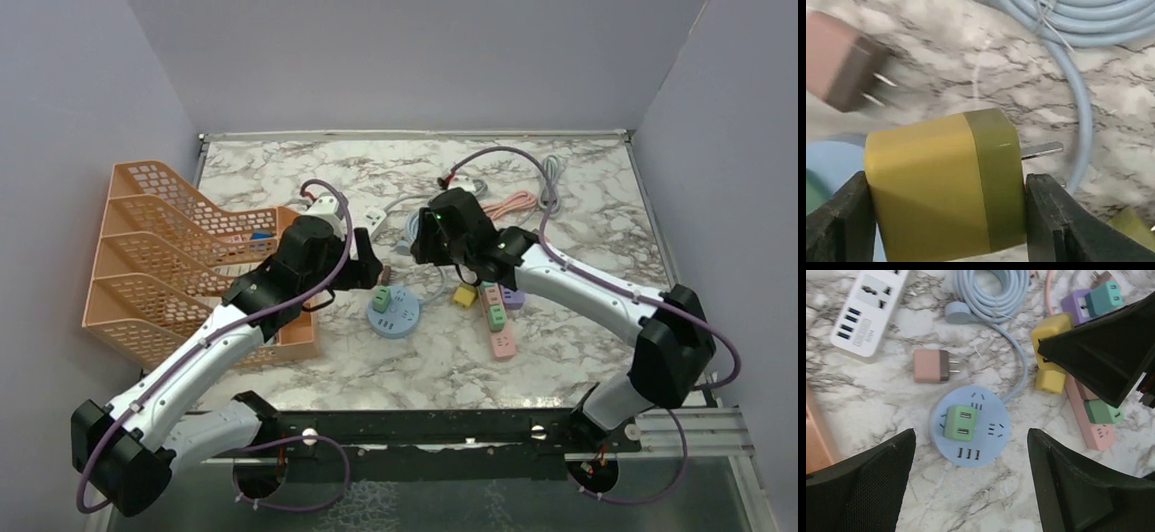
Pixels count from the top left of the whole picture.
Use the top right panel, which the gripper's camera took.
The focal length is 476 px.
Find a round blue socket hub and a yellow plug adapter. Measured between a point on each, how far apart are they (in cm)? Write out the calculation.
Round blue socket hub: pixel (828, 163), depth ≈ 25.1 cm
Yellow plug adapter: pixel (942, 198), depth ≈ 13.5 cm
Gap across the image ≈ 6.9 cm
Depth gap = 25.1 - 13.5 = 11.6 cm
Distance = sqrt(gap across the image^2 + depth gap^2) = sqrt(6.9^2 + 11.6^2) = 13.5 cm
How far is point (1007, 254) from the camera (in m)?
0.271
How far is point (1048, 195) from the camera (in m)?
0.119
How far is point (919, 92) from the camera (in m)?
0.271
